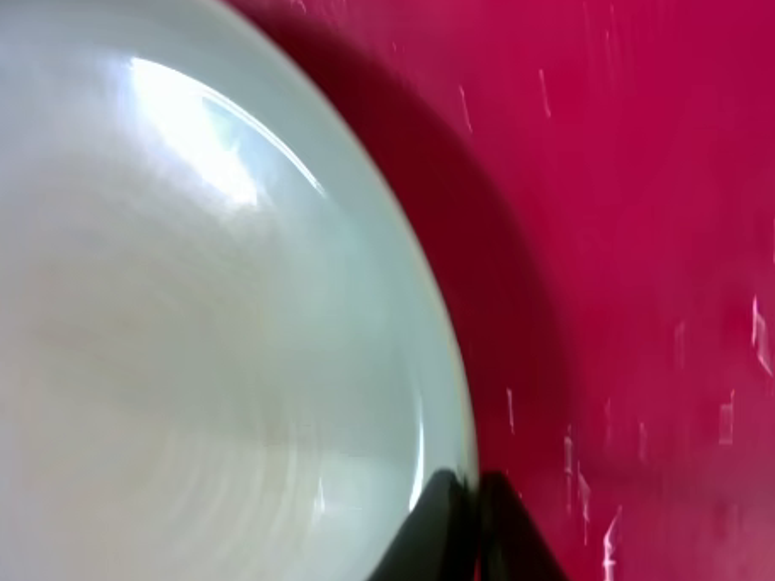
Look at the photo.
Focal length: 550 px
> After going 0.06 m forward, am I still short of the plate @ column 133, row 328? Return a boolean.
false
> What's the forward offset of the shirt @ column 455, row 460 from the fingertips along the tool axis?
not in view
